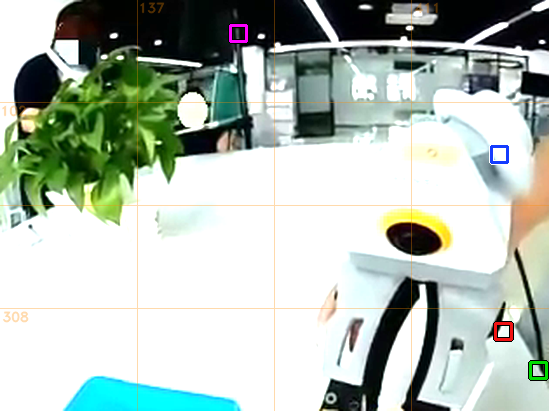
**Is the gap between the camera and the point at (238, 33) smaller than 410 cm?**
Yes.

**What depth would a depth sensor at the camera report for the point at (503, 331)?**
28.0 cm.

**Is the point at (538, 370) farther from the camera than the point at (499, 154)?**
Yes.

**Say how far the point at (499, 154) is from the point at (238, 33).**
195.2 cm.

